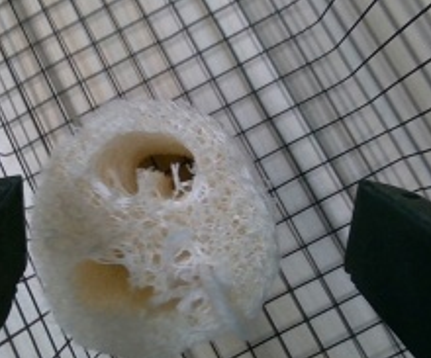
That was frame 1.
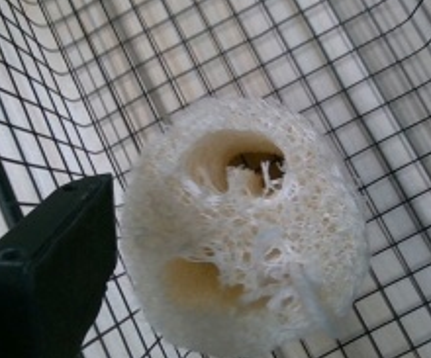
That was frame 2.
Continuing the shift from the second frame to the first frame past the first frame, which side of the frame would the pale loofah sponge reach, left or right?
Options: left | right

left

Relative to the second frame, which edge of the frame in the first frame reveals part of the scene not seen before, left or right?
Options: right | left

right

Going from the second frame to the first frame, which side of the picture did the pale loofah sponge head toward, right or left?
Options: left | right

left

